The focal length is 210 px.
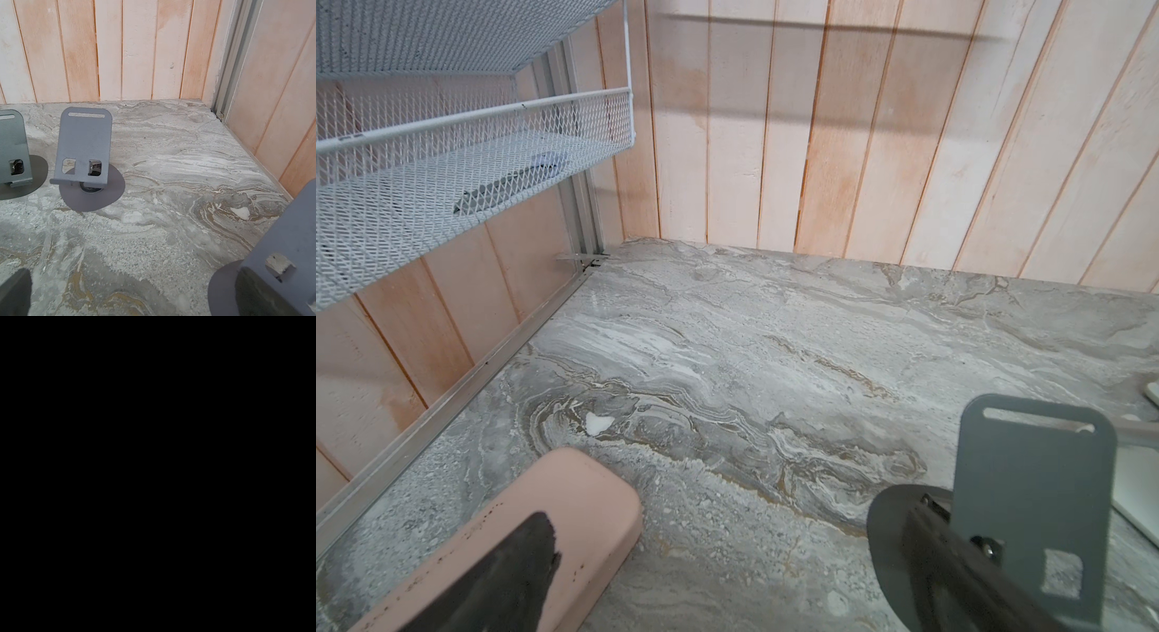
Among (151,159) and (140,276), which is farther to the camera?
(151,159)

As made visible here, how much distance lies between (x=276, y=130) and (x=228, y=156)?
11.5cm

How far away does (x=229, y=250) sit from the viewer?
0.227 m

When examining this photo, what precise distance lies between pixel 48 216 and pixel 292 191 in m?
0.370

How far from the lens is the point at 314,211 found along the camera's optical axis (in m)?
0.146

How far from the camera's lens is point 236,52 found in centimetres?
44.4

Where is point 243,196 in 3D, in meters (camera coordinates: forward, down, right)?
(0.289, 0.046, 0.108)

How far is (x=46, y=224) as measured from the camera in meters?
0.221

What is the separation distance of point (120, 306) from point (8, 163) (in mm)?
185

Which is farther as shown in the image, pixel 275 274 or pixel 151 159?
pixel 151 159

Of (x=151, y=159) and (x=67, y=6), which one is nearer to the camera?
(x=151, y=159)

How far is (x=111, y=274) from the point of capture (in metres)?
0.191

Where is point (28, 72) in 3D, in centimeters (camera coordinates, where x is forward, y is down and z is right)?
(40.4, -16.4, -26.5)

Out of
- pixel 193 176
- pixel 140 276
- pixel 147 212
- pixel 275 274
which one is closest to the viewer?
pixel 275 274

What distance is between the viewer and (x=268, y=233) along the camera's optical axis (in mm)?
155

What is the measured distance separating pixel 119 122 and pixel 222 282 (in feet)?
0.969

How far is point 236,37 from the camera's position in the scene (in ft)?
1.412

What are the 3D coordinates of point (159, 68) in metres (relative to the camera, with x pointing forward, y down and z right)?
(0.463, -0.183, 0.000)

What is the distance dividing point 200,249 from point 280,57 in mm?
329

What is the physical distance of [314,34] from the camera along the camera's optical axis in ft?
1.056

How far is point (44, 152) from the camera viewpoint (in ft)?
1.026

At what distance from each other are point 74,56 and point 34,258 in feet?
1.183

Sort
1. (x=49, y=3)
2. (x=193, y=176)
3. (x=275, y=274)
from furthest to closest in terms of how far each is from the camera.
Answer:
(x=49, y=3) > (x=193, y=176) > (x=275, y=274)
